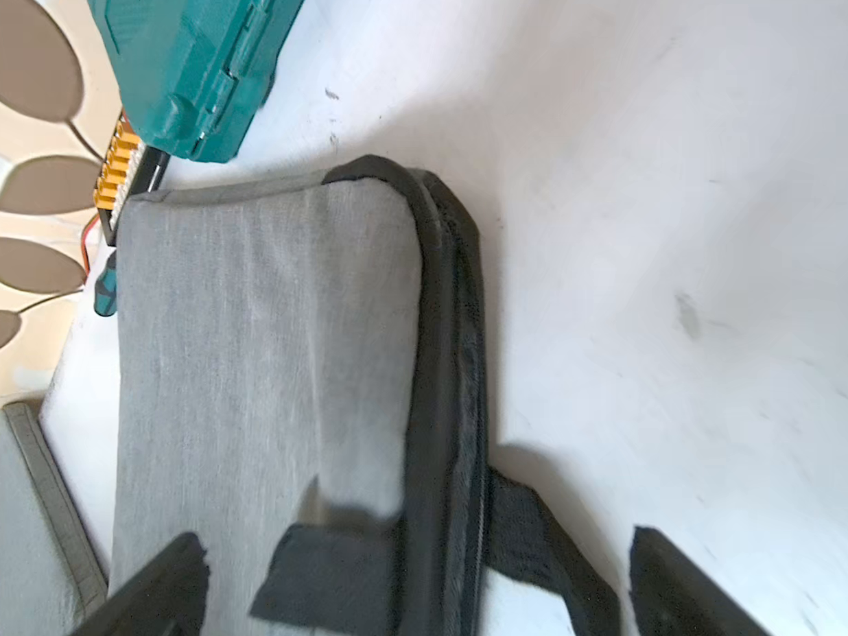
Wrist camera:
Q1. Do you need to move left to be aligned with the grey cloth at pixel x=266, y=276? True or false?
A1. True

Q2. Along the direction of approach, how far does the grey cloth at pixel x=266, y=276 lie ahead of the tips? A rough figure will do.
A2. About 0.15m

